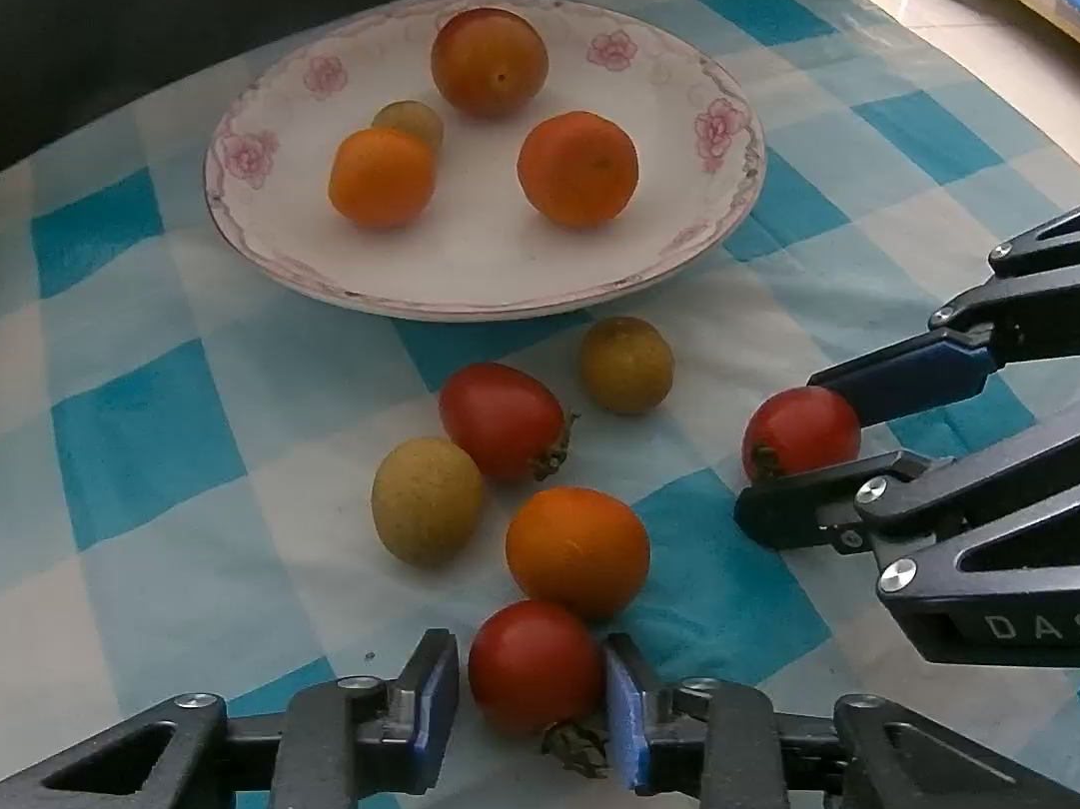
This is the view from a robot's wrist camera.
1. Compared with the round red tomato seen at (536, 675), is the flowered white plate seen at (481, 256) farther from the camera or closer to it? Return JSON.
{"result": "farther"}
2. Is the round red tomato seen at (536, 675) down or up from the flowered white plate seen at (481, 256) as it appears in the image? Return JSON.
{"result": "down"}
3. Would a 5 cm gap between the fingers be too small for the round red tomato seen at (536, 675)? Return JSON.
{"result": false}
